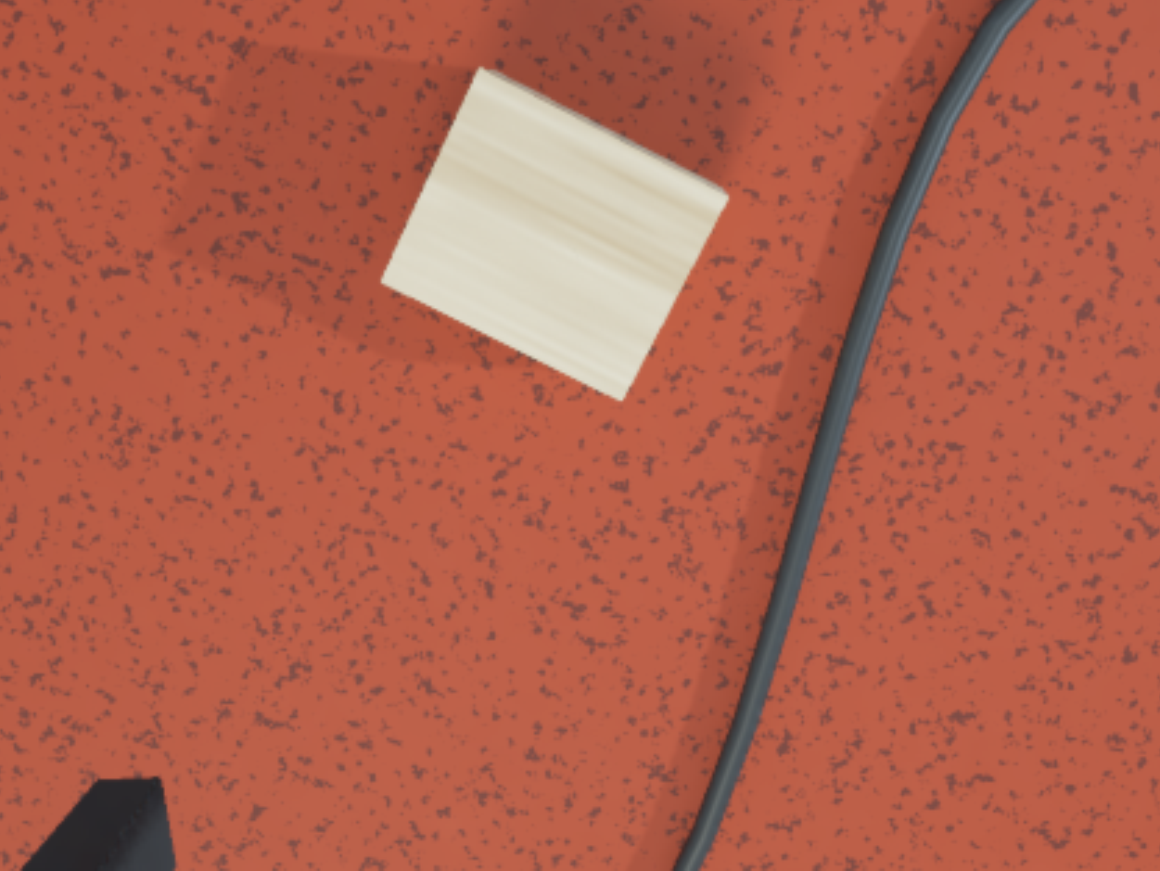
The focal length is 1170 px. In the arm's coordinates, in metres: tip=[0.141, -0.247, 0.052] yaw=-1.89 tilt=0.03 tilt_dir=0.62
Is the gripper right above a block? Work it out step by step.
Block: pixel (554, 235)
Where the gripper would land: (715, 431)
Error right in the image ≈ -0.024 m
Error up in the image ≈ 0.038 m
Image right, in the arm's axes = (cos(yaw), sin(yaw)) = (cos(-1.89), sin(-1.89)) = (-0.314, -0.949)
Image up, in the arm's axes = (-sin(yaw), cos(yaw)) = (0.949, -0.314)
Move = error right × image right + error up × image up = -0.024 × (-0.314, -0.949) + 0.038 × (0.949, -0.314) = (0.044, 0.011) m
Target = tip + move = (0.141, -0.247) + (0.044, 0.011) = (0.185, -0.236) m
Distance to move = √(0.044² + 0.011²) = 0.045 m
Lined up (within 0.02 m)? 0.045 ≥ 0.02, so no
